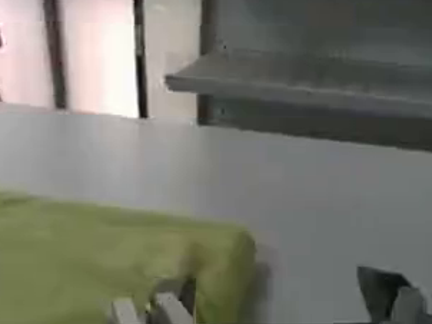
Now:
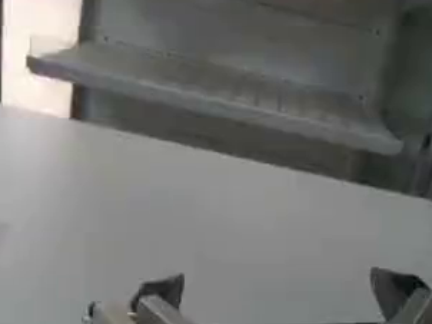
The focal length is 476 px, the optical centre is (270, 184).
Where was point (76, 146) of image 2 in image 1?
[276, 159]
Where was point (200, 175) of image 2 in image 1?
[407, 175]
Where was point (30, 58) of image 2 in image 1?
[168, 76]
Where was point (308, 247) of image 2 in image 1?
out of view
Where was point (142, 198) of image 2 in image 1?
[369, 206]
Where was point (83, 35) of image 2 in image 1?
[204, 47]
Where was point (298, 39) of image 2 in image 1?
[421, 20]
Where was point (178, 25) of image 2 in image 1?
[295, 24]
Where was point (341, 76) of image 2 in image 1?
out of view
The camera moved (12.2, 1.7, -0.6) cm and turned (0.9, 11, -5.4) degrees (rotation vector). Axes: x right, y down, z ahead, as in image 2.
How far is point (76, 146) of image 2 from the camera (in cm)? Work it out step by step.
Match in image 1: (276, 159)
Lens distortion: small
Without the rotation = (276, 159) rotated by (-0.9, -11, 5.4) degrees = (186, 162)
Disparity in x = 186 - 76 = 110 px
Pixels from centre = 186 - 270 = -84 px
Depth = (focal length * move right - pixels from centre * move ahead) / disparity = (476 * 12.2 - (-84) * (-0.6)) / 110 = (5807.2 - 50.4) / 110 = 5756.8 / 110 = 52.3 cm
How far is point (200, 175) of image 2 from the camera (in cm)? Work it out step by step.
Match in image 1: (407, 175)
Lens distortion: small
Without the rotation = (407, 175) rotated by (-0.9, -11, 5.4) degrees = (312, 191)
Disparity in x = 312 - 200 = 112 px
Pixels from centre = 312 - 270 = 42 px
Depth = (focal length * move right - pixels from centre * move ahead) / disparity = (476 * 12.2 - 42 * (-0.6)) / 112 = (5807.2 - (-25.2)) / 112 = 5832.4 / 112 = 52.1 cm
